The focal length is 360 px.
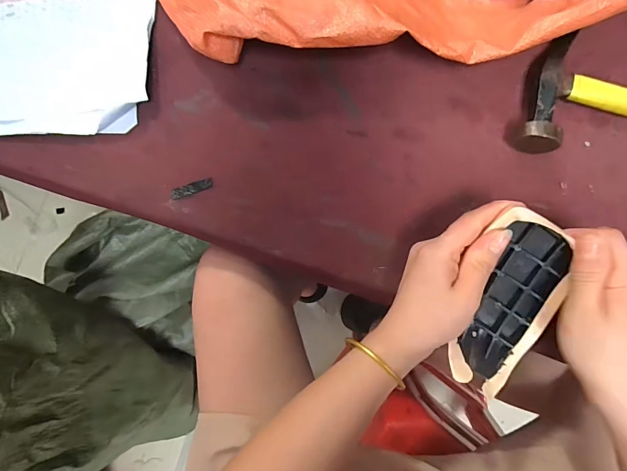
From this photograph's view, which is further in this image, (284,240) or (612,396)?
(284,240)

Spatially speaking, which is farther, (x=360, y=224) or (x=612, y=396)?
(x=360, y=224)

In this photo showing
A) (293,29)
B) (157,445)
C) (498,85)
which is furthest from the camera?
(157,445)

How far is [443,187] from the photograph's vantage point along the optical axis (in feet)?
1.082

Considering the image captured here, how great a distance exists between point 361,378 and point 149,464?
3.360 feet

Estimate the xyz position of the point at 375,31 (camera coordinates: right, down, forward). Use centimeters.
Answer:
(4.9, -16.2, 28.5)

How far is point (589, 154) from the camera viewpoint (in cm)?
32.1

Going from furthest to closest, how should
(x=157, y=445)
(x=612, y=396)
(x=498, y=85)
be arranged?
1. (x=157, y=445)
2. (x=498, y=85)
3. (x=612, y=396)

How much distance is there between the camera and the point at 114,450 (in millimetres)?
639

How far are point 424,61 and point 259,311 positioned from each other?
0.300 m

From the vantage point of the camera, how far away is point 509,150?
326mm

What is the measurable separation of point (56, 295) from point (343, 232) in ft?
1.617

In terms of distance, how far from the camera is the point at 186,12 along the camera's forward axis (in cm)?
30.5

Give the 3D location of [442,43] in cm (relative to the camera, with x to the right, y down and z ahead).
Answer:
(10.9, -16.2, 30.3)

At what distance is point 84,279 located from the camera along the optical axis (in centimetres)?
71.1

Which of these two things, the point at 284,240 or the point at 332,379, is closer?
the point at 332,379

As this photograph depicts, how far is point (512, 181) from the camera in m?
0.322

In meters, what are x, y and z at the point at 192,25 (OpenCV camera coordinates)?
(-0.103, -0.179, 0.306)

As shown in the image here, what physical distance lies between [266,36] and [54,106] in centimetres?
23.2

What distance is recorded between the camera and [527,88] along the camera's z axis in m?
0.329

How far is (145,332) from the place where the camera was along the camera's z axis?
0.743m

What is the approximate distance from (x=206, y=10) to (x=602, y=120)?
1.170 feet

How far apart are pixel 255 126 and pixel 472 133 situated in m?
0.205
